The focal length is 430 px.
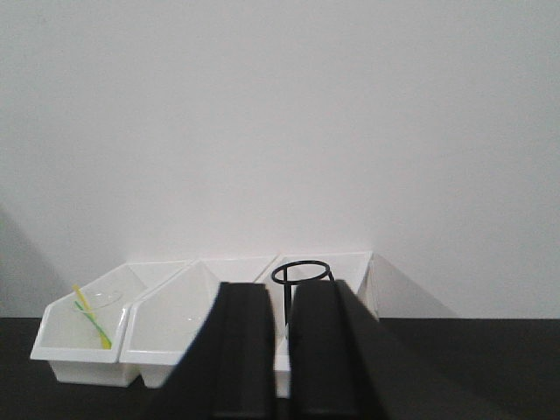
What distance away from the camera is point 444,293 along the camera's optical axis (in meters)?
0.657

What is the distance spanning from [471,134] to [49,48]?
736mm

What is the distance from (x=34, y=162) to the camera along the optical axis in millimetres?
862

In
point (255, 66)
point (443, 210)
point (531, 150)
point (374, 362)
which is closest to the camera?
point (374, 362)

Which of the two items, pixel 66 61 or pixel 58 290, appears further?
pixel 58 290

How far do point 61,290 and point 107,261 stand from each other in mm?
145

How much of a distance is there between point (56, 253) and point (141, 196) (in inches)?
9.95

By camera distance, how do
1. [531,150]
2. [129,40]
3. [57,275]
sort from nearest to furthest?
1. [531,150]
2. [129,40]
3. [57,275]

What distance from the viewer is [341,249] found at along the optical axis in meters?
0.695

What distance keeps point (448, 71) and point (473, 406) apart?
60.5 cm

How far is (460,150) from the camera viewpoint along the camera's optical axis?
0.611 metres

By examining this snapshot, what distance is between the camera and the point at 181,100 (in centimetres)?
73.2

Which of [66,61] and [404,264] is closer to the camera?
[404,264]

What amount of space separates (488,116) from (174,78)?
48.8 centimetres

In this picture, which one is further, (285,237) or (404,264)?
(285,237)

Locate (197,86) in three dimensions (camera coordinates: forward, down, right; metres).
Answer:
(0.718, -0.184, -0.137)

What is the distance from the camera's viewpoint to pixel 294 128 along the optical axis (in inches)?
26.79

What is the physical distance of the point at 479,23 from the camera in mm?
574

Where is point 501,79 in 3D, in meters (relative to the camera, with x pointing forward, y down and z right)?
(0.579, -0.157, 0.294)

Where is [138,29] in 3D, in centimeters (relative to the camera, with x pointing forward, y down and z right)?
(73.1, -28.2, -23.7)

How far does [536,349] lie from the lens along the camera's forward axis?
0.554 meters

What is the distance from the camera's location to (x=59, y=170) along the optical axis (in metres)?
0.846

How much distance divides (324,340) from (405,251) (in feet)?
1.981
